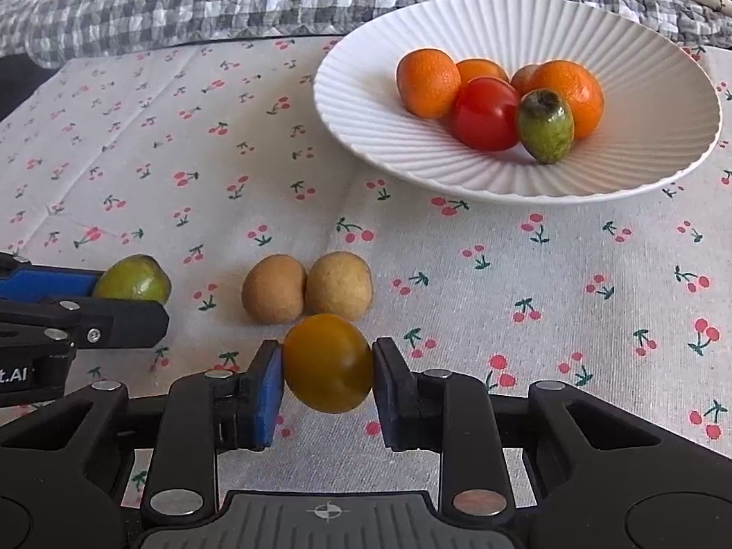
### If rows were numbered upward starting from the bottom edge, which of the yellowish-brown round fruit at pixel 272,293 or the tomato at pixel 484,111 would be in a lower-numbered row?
the yellowish-brown round fruit

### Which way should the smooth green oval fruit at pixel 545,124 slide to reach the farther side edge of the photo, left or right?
left

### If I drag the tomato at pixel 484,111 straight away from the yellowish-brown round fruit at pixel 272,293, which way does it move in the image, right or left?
right

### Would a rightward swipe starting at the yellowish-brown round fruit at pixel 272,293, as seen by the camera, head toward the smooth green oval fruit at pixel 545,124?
yes

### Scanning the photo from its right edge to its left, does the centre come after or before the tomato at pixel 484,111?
after

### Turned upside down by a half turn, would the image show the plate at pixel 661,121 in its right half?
no

